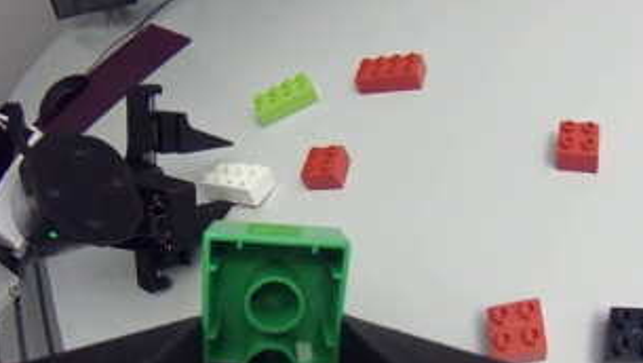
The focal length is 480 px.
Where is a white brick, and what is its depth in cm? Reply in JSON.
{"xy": [239, 180], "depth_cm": 40.8}
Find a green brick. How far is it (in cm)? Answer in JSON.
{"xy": [277, 353], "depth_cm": 11.1}
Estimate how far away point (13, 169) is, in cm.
25.7
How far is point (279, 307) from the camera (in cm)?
10.6
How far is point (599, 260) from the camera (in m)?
0.245
